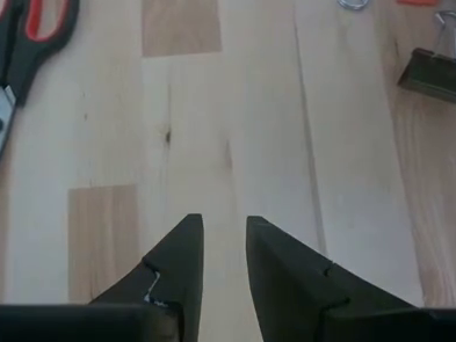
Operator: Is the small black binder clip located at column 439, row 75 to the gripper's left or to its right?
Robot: Right.
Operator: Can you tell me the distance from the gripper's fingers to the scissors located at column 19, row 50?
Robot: 6.8 inches.
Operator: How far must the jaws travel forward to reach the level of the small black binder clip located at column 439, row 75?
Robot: 3.9 inches.
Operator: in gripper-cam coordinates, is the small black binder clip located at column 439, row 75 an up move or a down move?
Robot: Up.
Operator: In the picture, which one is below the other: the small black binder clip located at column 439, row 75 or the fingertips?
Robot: The fingertips.
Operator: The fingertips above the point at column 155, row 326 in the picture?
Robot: Yes.
